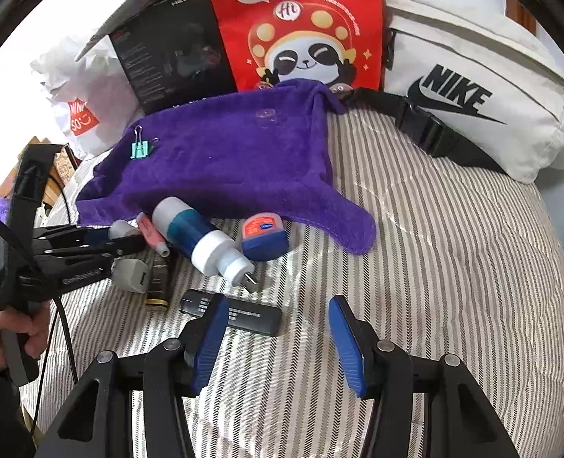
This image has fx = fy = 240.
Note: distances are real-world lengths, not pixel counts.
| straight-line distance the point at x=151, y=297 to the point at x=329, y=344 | 14.7 cm |
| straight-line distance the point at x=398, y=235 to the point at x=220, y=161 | 21.0 cm |
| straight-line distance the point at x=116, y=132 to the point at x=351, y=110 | 45.1 cm |
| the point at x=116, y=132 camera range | 36.8 cm |
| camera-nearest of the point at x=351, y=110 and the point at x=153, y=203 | the point at x=153, y=203 |
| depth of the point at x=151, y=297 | 17.2 cm |
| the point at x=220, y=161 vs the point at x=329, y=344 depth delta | 12.3 cm |
